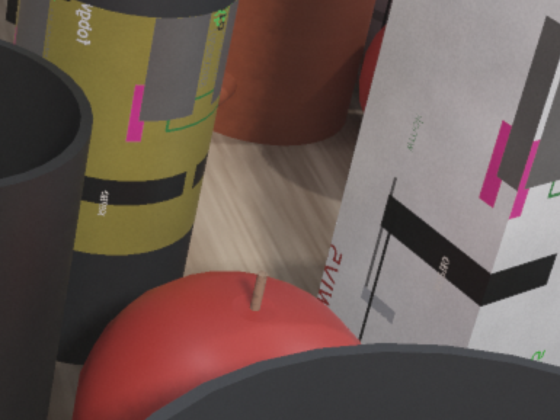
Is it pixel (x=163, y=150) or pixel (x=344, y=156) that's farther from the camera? pixel (x=344, y=156)
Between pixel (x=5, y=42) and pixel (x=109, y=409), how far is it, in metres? 0.102
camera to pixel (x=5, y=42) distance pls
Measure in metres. 0.393
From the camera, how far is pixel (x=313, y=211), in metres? 0.550
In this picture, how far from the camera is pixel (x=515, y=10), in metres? 0.364
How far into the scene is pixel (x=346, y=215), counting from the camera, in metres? 0.428
